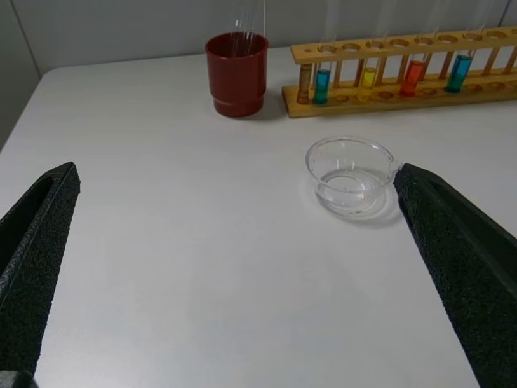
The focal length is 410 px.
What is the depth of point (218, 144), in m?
0.509
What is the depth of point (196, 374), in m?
0.307
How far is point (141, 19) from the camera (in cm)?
67.7
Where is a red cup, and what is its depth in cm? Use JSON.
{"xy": [235, 71], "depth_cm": 50.5}
